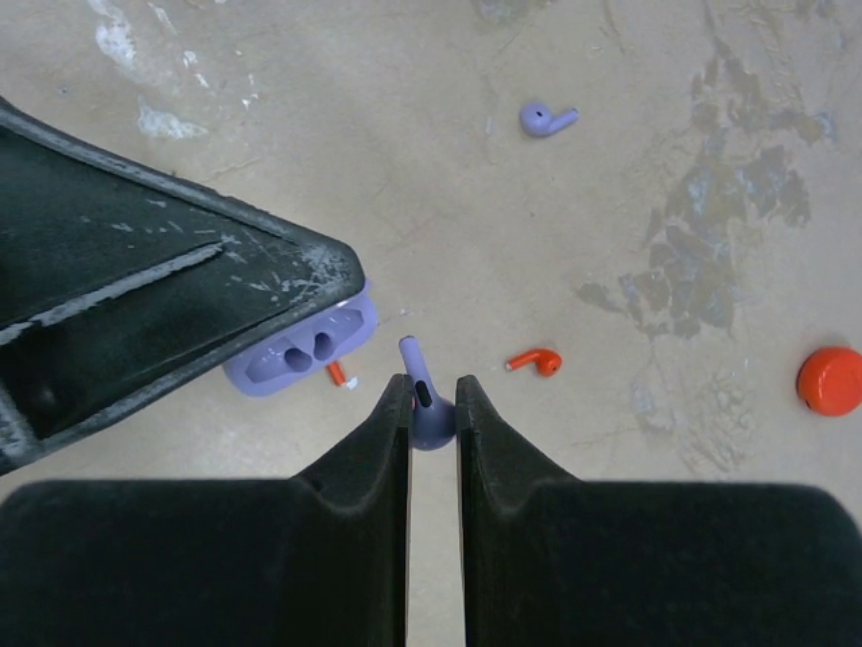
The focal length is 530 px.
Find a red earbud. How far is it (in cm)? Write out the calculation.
Pixel: (546, 360)
Edge pixels: (512, 357), (561, 365)
Apparent size = sqrt((561 - 512)**2 + (365 - 357)**2) = 50 px
Physical size ~ 2.9 cm
Depth = focal length * physical size / apparent size = 530 * 2.9 / 50 = 30.7 cm
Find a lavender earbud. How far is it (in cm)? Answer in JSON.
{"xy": [540, 121], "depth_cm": 27.7}
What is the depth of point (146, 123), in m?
0.24
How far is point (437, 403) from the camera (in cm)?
14.8
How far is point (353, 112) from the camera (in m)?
0.26
